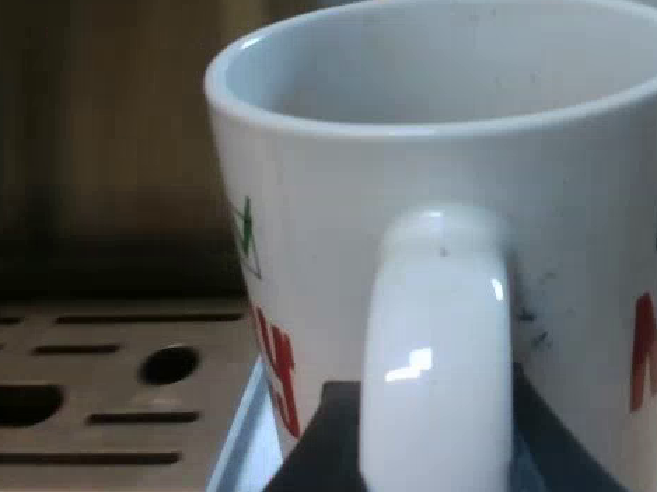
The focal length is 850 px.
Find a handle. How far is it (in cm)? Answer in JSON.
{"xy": [436, 421], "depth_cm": 9.0}
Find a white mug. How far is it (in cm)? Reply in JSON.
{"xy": [457, 166], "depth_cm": 12.2}
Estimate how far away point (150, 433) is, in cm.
25.2
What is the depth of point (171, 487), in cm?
23.4
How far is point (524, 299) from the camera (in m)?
0.134
